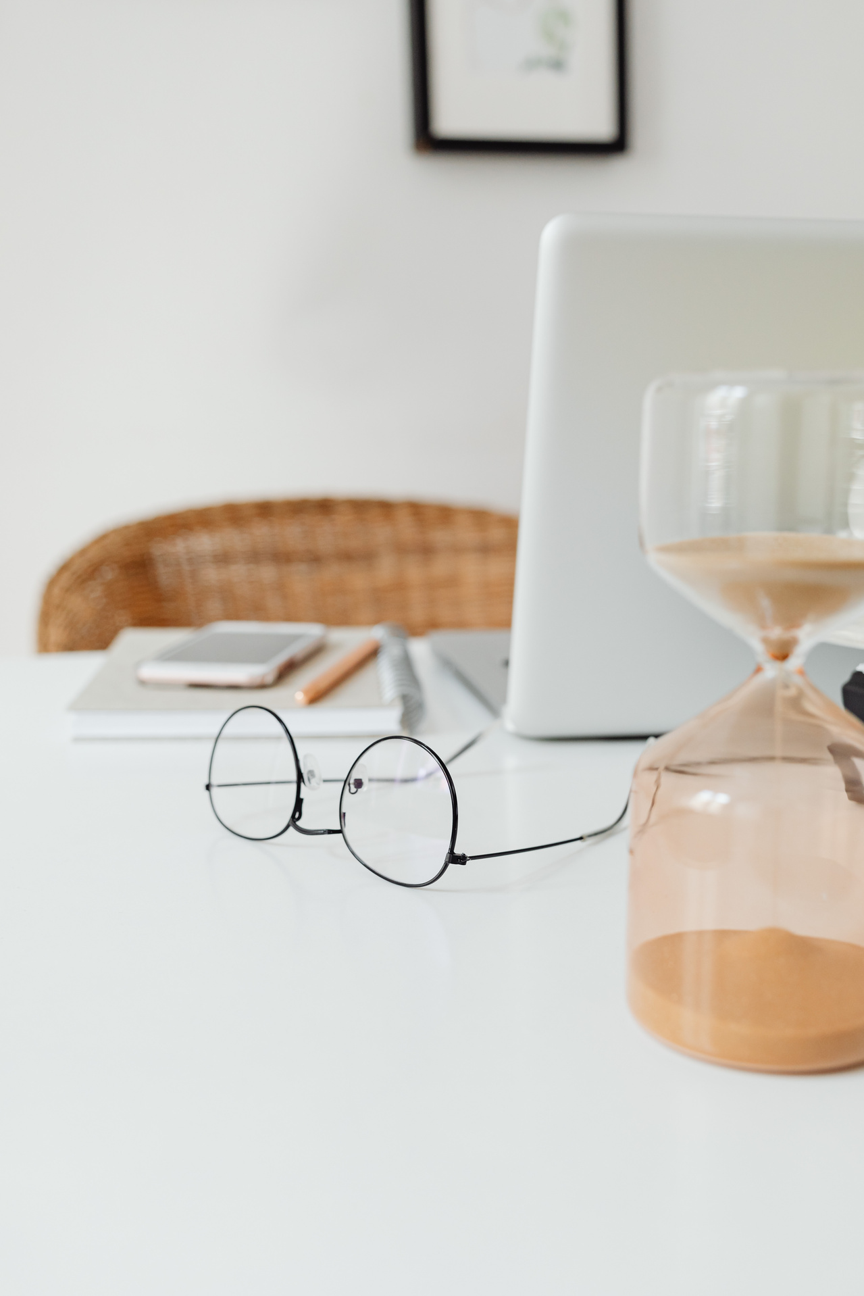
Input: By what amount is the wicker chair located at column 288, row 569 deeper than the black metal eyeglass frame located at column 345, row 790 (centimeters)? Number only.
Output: 74.2
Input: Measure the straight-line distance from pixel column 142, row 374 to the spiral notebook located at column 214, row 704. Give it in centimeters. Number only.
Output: 82.3
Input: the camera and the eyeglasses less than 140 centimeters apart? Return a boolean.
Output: True
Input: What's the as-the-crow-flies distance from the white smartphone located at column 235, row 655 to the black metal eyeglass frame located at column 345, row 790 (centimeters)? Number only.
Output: 24.1
